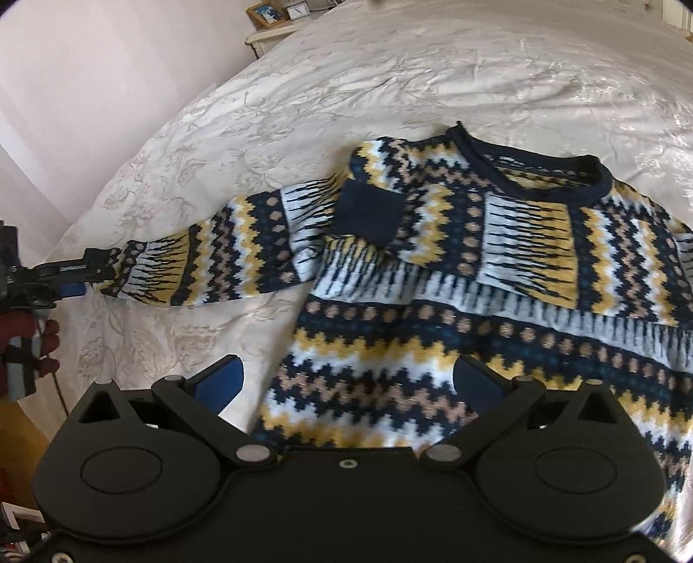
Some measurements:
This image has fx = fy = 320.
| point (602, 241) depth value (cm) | 23 |
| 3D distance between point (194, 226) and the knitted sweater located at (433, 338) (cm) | 30 |
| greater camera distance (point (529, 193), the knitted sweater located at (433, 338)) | point (529, 193) |
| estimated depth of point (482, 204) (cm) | 27 |
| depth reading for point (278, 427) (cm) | 22 |
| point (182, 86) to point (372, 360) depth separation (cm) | 84 |
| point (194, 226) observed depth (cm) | 35 |
